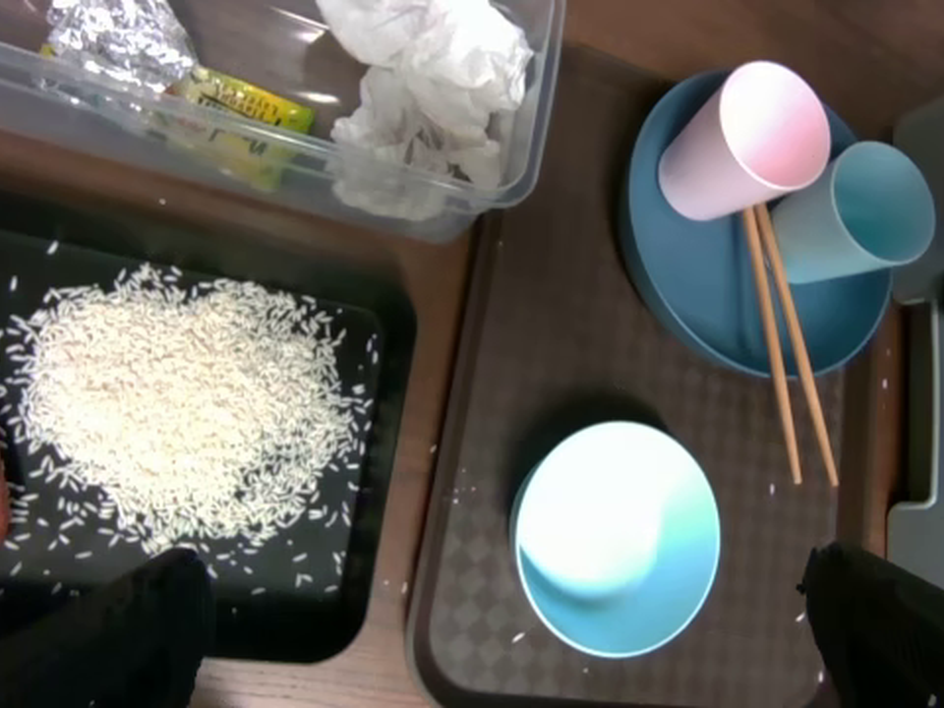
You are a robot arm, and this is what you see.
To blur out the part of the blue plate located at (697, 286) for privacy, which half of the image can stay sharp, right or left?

left

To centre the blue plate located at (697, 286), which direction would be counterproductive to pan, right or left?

left

